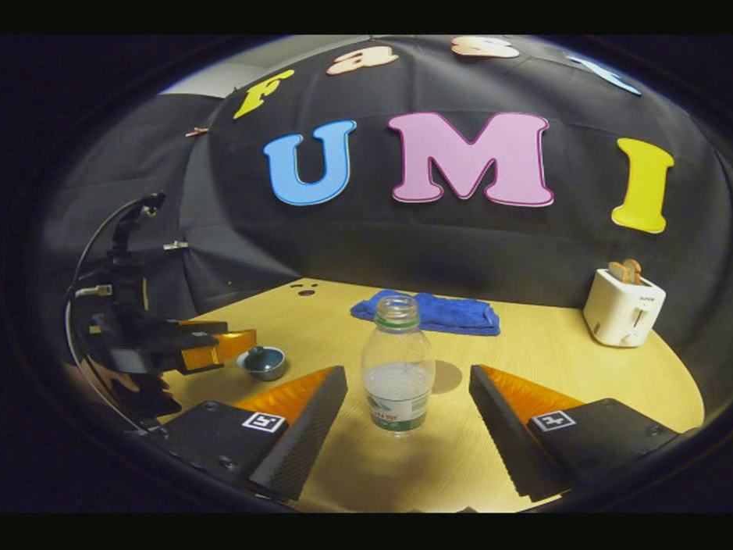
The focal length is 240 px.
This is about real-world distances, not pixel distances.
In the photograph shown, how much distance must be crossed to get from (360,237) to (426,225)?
19.9 centimetres

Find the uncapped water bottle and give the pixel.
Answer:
(396, 366)

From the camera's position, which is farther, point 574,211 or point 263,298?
point 263,298

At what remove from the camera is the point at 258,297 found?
0.78m

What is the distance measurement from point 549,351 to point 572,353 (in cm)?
6.1

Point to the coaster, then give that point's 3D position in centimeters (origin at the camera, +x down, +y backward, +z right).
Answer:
[446,376], at (18.8, -33.5, 12.4)

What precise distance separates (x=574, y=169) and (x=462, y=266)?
44.8cm

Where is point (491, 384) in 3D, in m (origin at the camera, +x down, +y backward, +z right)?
(0.068, -0.102, 0.066)

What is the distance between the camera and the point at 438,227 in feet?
1.87

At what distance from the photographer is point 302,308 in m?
0.65

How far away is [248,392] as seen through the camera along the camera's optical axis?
30.1 centimetres

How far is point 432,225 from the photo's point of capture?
57.4 centimetres

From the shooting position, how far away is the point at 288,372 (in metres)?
0.37

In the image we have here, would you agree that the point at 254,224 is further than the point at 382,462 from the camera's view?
Yes

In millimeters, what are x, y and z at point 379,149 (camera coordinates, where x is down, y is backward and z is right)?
(-363, -516, 16)

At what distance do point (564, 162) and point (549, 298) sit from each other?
0.44m

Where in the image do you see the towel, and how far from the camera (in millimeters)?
(426, 313), 547 millimeters

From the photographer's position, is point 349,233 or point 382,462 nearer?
point 382,462

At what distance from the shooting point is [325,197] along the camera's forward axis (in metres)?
0.63

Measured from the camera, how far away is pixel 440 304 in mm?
592
